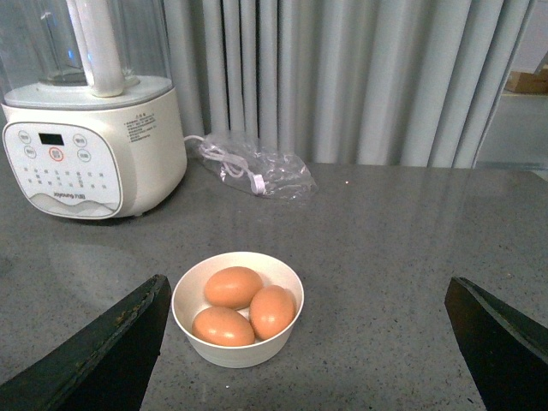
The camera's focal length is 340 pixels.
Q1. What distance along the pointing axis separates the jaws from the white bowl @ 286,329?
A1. 122 millimeters from the fingertips.

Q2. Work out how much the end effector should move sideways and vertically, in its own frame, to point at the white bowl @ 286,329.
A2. Go 2 millimeters right and 161 millimeters down.

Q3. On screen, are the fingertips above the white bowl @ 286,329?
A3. Yes.

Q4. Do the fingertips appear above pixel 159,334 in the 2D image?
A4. Yes.

